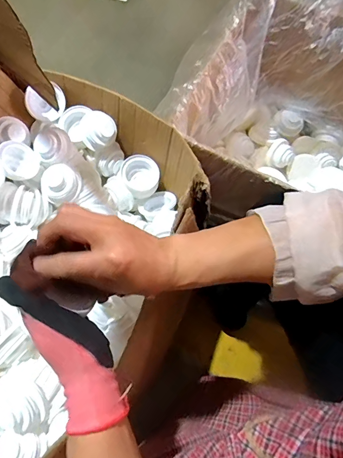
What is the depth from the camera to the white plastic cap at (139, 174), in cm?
67.9
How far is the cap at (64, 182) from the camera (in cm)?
61.3
